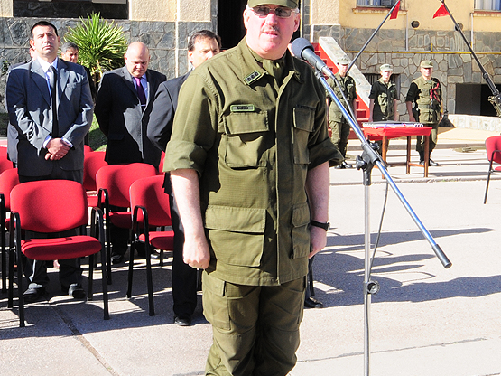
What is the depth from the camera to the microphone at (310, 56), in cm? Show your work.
Opposite edges: (292, 40), (332, 77)
Real size across the view ≈ 21.8 cm
Apparent size = √((332 − 292)² + (77 − 40)²) = 54 px
Focal length ≈ 900 px
Depth = focal length × real size / apparent size = 900 × 21.8 / 54 = 363.3 cm
